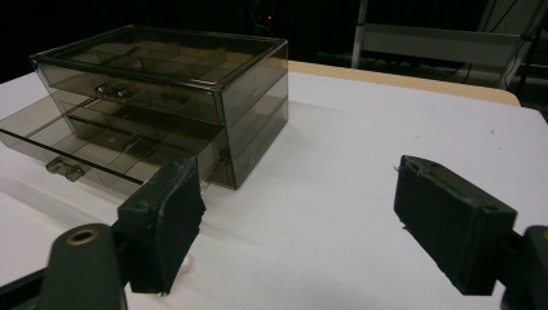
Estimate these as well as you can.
> I'd like the distance from the camera to the surface at (184,84). In cm, please.
21.4
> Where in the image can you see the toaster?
not found
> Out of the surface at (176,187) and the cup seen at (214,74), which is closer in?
not found
> Range to the box seen at (175,91)? In cm, please.
22.3
